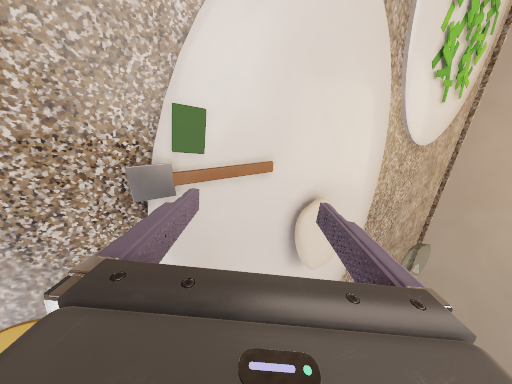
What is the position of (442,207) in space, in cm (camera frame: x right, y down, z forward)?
(156.7, 13.0, 161.3)

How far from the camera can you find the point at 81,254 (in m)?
0.29

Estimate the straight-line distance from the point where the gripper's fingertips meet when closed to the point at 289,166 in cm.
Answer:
23.2

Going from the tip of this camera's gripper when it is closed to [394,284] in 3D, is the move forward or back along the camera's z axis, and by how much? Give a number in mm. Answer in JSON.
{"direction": "back", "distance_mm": 113}

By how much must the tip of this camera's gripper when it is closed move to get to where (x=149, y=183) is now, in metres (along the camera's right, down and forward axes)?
(-0.162, -0.028, 0.078)

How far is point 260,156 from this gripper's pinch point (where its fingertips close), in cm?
18.5

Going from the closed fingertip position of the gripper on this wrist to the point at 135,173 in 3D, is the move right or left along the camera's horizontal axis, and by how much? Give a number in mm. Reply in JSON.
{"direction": "left", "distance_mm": 175}

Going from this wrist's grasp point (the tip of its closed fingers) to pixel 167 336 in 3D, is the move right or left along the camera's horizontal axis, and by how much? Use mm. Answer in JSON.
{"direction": "left", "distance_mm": 26}

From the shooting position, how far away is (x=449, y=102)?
2.362 ft

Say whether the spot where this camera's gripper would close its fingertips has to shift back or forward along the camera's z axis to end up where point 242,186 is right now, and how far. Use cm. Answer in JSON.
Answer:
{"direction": "forward", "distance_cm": 16.5}

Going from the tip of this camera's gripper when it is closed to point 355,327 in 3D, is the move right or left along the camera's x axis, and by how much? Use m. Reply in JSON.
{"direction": "right", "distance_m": 0.027}

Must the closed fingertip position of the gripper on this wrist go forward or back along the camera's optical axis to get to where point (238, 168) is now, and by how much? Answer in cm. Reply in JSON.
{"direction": "forward", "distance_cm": 13.8}

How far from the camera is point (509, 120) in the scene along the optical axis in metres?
1.31

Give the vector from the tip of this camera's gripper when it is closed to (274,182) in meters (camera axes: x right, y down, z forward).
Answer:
(0.036, -0.035, 0.202)

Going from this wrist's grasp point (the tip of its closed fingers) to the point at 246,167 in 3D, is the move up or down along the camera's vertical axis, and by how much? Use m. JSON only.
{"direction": "up", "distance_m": 0.060}

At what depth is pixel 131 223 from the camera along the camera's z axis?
0.31 meters

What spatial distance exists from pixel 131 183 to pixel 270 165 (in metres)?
0.23

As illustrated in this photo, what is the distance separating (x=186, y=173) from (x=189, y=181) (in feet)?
0.05

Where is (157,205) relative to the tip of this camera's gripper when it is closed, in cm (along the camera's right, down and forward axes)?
(-16.1, 0.7, 10.0)
